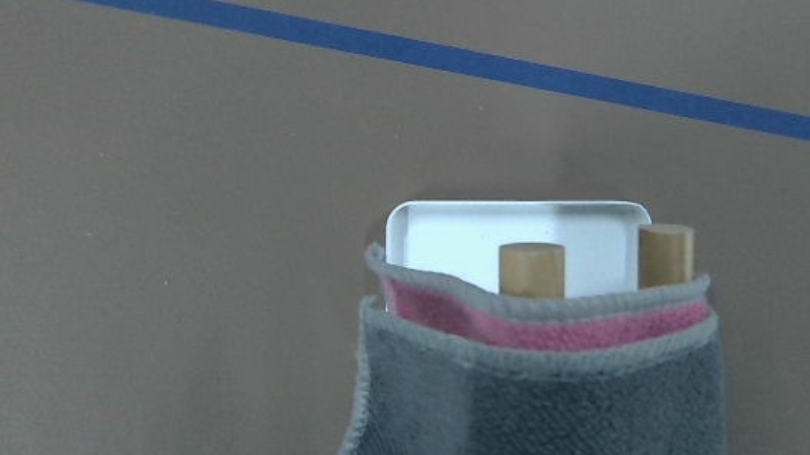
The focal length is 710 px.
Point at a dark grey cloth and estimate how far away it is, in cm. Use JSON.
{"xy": [489, 429], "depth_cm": 15.3}
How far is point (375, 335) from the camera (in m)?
0.179
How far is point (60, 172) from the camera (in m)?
0.270
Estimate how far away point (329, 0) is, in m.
0.280
